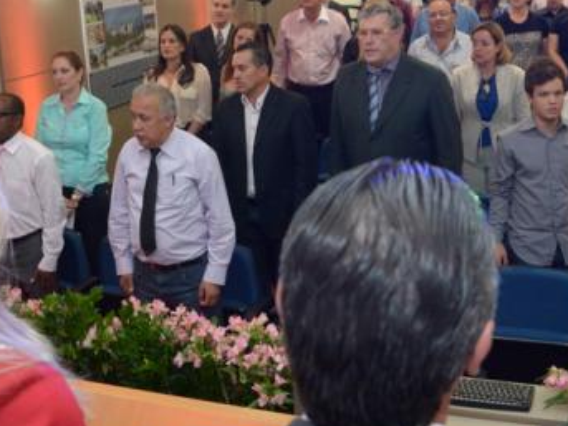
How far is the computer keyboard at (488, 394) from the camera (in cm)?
251.4
